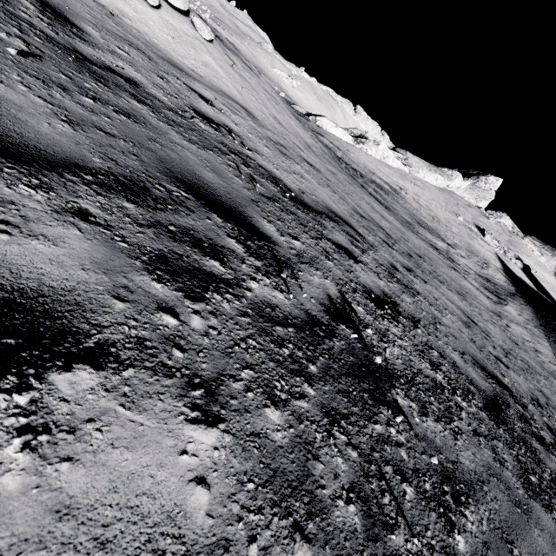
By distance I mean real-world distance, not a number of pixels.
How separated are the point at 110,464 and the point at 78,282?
0.71 metres

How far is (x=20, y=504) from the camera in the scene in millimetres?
666

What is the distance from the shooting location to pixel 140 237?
5.30 ft

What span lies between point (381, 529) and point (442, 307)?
21.6ft

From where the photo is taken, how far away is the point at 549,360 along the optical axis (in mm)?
13320

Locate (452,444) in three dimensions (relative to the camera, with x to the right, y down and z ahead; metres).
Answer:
(1.40, 1.33, 2.23)

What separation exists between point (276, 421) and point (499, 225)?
164 feet

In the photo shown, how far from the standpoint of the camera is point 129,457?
84cm

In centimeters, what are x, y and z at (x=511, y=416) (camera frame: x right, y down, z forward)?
(345, 205, 412)

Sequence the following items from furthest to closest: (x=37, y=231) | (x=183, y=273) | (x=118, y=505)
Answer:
1. (x=183, y=273)
2. (x=37, y=231)
3. (x=118, y=505)

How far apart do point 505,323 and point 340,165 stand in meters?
11.1

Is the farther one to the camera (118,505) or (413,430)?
(413,430)

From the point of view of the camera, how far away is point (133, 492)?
79 cm

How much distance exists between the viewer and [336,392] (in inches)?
68.4

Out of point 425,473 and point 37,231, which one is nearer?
point 37,231

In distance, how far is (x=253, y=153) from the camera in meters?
5.14

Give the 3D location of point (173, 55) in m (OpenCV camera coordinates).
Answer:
(-2.44, -5.20, 6.49)

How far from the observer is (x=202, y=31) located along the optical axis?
8211 mm

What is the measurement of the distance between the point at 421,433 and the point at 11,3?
5.90 metres

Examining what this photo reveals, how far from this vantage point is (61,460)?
0.76 m

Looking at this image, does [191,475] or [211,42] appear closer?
[191,475]

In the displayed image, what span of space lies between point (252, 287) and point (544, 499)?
11.2 ft

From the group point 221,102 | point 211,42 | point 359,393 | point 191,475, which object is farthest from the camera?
point 211,42
